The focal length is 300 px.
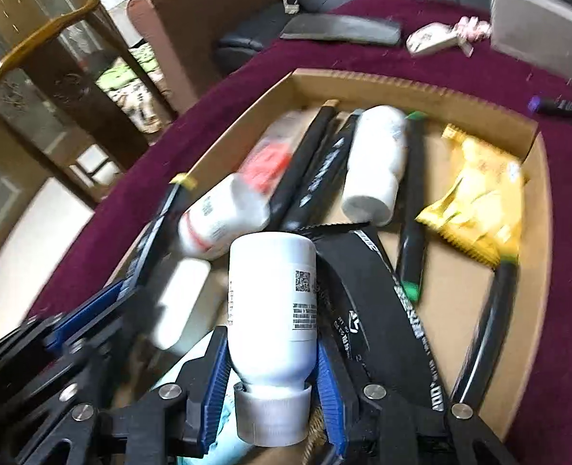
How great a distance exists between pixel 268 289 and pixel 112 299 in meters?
0.097

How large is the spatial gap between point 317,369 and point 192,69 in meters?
1.310

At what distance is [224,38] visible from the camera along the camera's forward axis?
3.475ft

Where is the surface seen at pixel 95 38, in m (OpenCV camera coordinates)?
(-1.777, -1.956, 1.959)

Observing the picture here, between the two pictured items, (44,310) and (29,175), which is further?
(29,175)

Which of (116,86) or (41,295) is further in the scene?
(116,86)

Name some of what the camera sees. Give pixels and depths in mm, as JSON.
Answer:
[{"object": "cardboard tray", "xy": [405, 86], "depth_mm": 185}]

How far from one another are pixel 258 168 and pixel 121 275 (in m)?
0.111

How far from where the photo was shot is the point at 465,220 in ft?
0.421

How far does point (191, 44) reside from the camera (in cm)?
101.0

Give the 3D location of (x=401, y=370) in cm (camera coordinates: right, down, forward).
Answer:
(4.1, 4.7, 8.9)

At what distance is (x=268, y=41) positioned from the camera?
0.979 meters

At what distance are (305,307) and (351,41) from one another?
0.349 meters

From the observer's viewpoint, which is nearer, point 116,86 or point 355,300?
point 355,300

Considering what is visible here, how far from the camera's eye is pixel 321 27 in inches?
12.94

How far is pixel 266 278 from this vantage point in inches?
3.78

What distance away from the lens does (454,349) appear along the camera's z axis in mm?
119

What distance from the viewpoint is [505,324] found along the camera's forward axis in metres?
0.108
